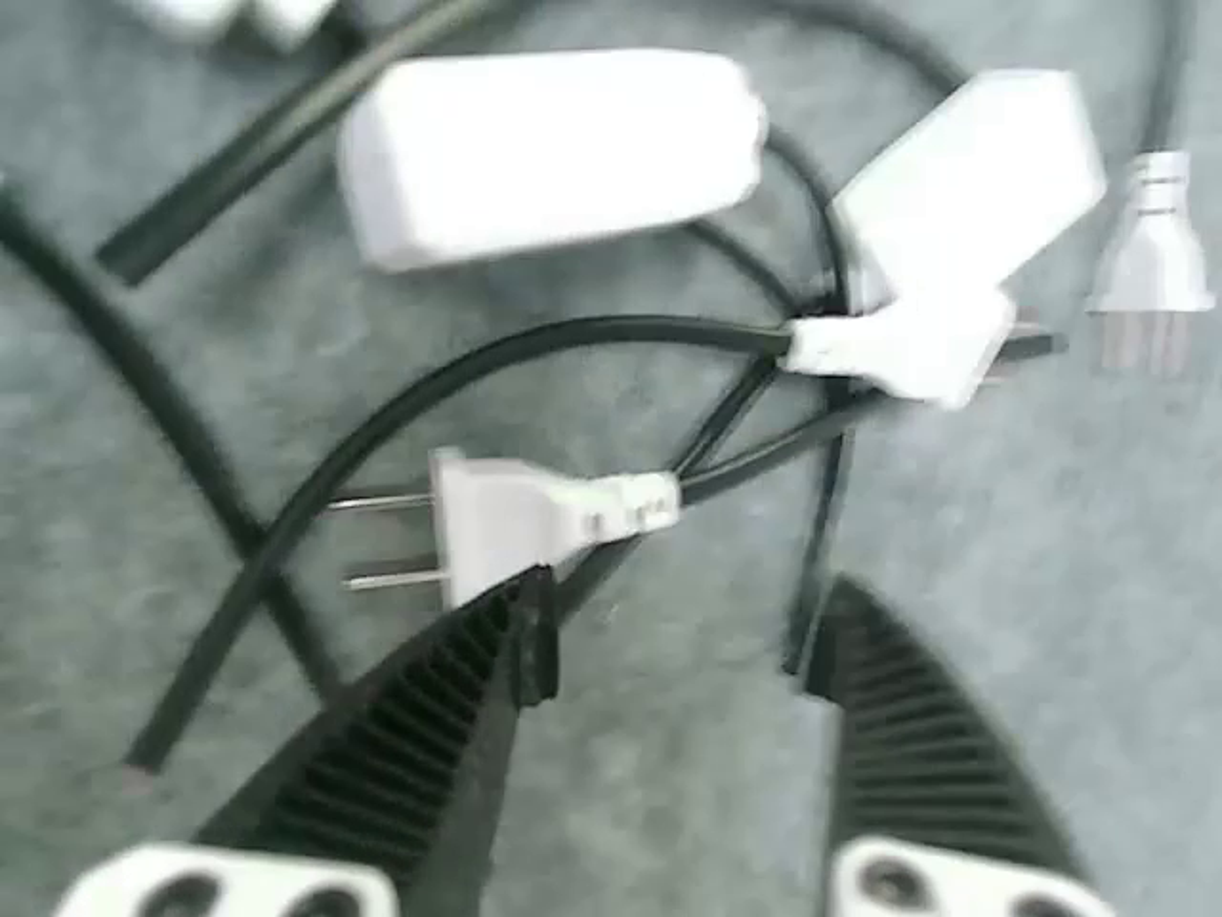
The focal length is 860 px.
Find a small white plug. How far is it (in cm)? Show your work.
Location: (927, 348)
Edges: (896, 301), (900, 396)
Apparent size = √((900 - 896)² + (396 - 301)²) = 95 px
Actual size ≈ 1.9 cm
Depth = focal length × actual size / apparent size = 860 × 1.9 / 95 = 17.2 cm
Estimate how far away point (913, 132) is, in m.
0.171
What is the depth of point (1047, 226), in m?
0.167
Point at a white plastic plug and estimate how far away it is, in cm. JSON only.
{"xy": [472, 157], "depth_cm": 9.9}
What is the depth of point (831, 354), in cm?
16.3
